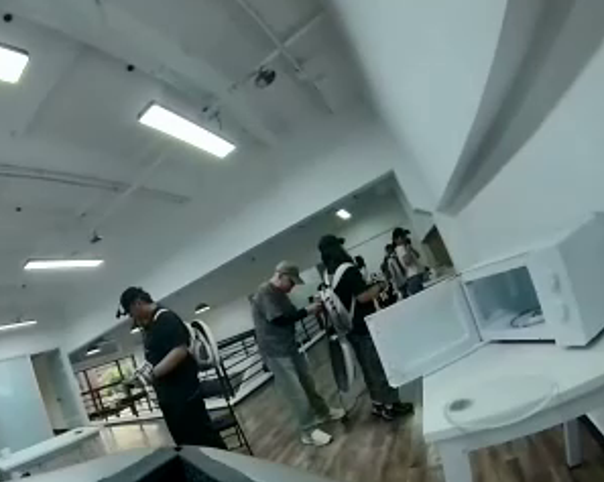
Give an estimate of the distance between the spot at pixel <37, 92> and the spot at pixel <204, 100>. (in metres) Leave out the unit. 1.52
Tell me the distance between the spot at pixel <57, 153> and the spot at pixel <401, 234>. (in metres) Leave out the unit. 4.41
Need depth of the spot at pixel <468, 212> from the camera. (in metres) Leave out the unit. 2.73
Which is the closer of the two, the spot at pixel <460, 346> or the spot at pixel <57, 153>? spot at pixel <460, 346>
In this image, is the spot at pixel <456, 255> over 2 m away from the camera? Write 1 for yes and 0 for no. 1
If you measured from the camera, would the spot at pixel <37, 92> or the spot at pixel <401, 234> be closer? spot at pixel <37, 92>
